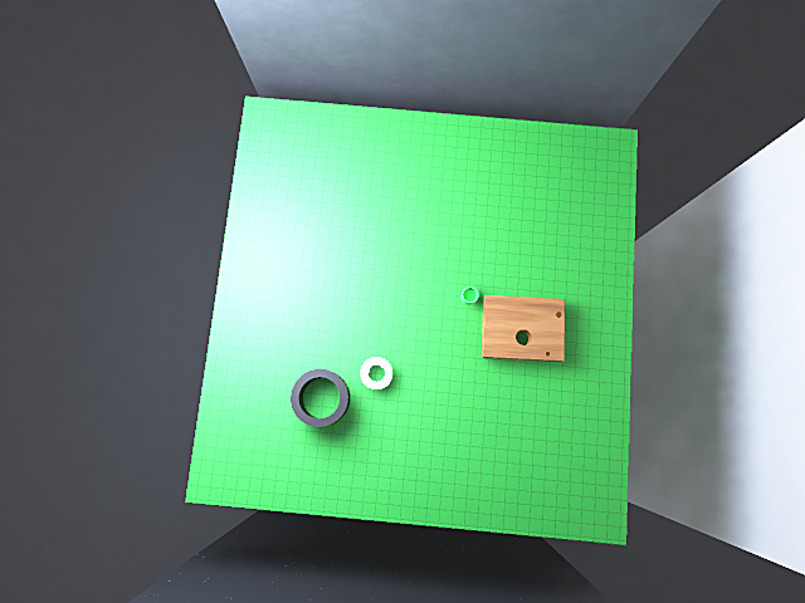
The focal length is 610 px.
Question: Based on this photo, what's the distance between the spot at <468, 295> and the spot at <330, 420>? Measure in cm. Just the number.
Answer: 35.8

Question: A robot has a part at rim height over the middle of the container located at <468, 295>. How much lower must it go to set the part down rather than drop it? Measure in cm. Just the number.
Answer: 2.0

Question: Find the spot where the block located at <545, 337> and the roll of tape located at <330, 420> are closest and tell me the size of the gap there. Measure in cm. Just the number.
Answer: 26.3

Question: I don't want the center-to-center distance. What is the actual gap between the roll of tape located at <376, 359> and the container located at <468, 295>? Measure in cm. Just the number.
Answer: 18.8

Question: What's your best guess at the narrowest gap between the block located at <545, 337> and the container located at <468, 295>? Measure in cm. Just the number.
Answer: 1.2

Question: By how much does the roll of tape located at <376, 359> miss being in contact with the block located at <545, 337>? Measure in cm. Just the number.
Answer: 17.4

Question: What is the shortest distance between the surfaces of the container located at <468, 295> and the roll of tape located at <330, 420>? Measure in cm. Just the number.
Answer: 27.7

